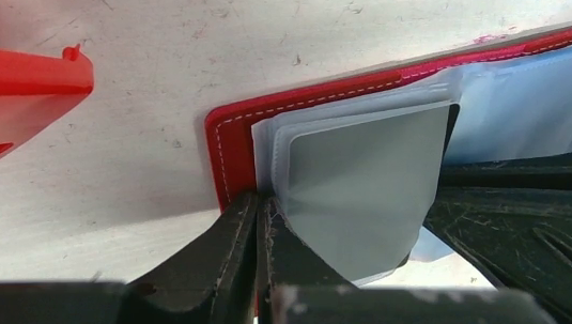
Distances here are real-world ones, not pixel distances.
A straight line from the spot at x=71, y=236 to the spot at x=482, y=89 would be 135 mm long.
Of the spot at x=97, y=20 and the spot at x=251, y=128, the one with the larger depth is the spot at x=251, y=128.
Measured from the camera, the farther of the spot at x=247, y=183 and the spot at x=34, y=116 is the spot at x=247, y=183.
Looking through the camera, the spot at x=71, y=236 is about 137 mm away.
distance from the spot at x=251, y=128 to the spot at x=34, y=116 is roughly 69 mm
